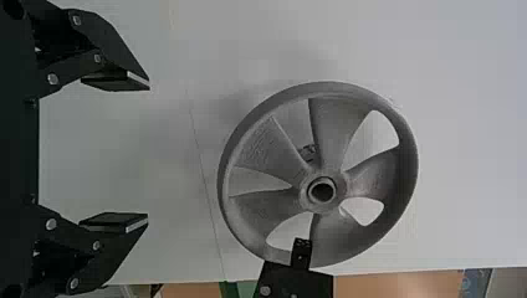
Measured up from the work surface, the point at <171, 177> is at 0.0 inches.
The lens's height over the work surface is 16.8 inches.
